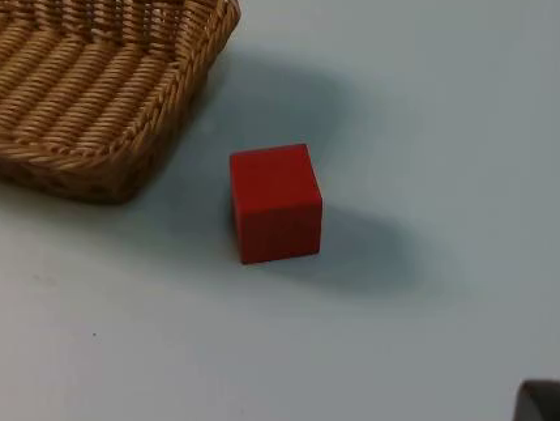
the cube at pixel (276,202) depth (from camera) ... 45.7 cm.
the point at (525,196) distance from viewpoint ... 52.5 cm.
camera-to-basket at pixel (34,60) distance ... 61.9 cm.
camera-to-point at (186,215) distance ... 51.7 cm.
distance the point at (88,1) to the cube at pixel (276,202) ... 26.9 cm.
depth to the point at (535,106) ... 58.7 cm.
